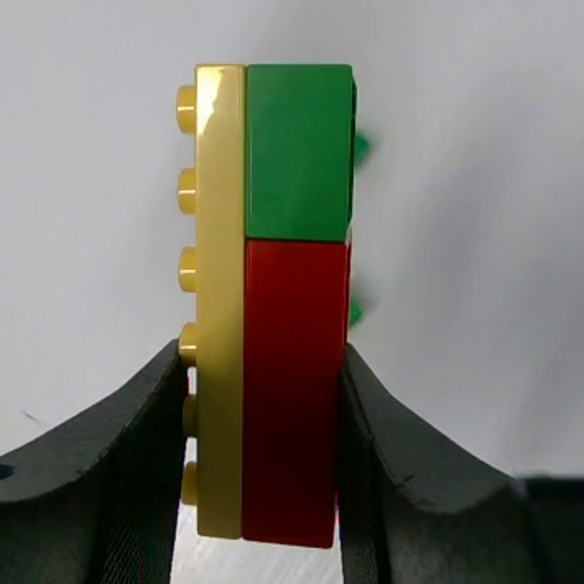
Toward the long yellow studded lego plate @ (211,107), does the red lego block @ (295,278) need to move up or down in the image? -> up
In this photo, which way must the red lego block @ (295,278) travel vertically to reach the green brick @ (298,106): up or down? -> up
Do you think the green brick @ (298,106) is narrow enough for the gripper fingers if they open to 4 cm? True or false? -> true
